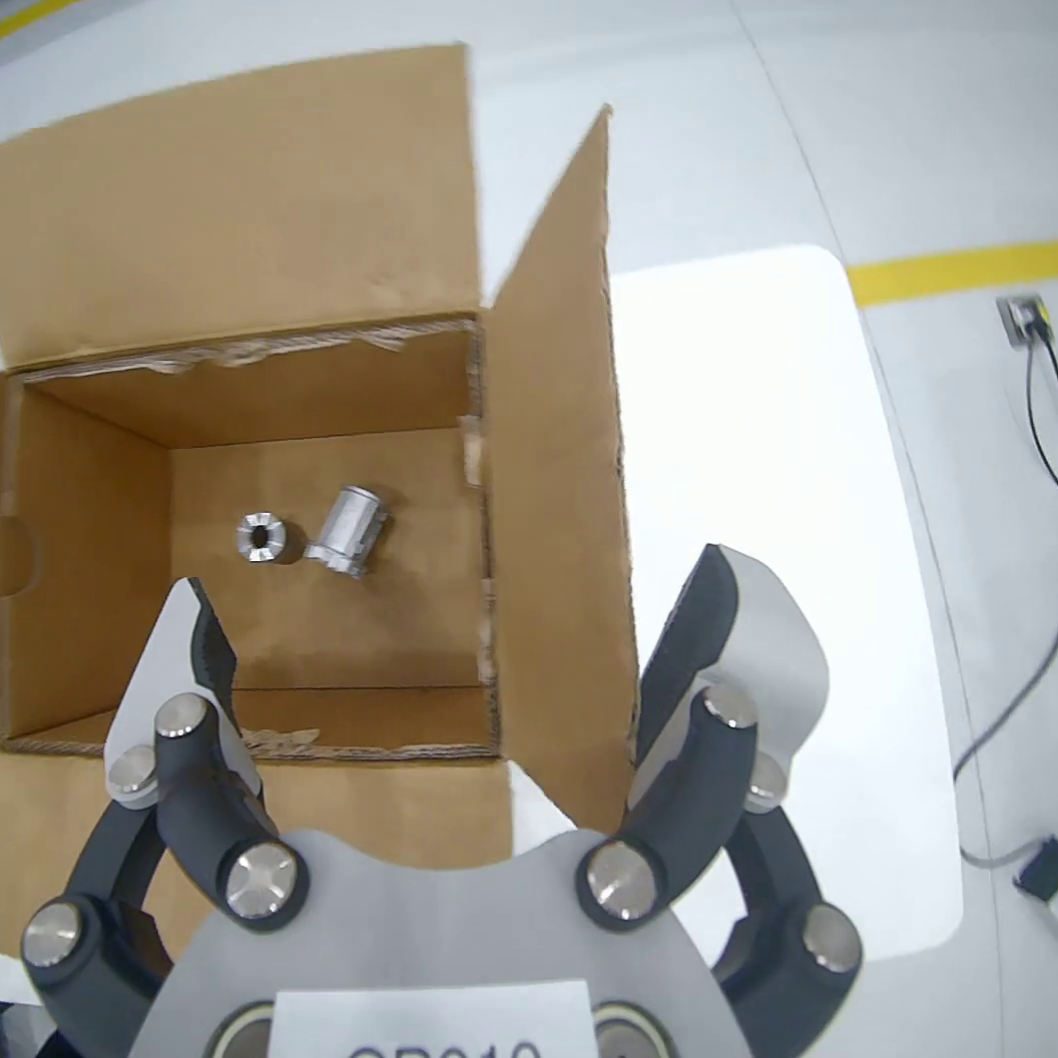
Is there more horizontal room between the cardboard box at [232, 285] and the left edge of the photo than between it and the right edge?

No

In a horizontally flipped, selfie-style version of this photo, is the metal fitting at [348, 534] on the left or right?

Right

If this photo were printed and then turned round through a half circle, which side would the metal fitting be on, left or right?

Right

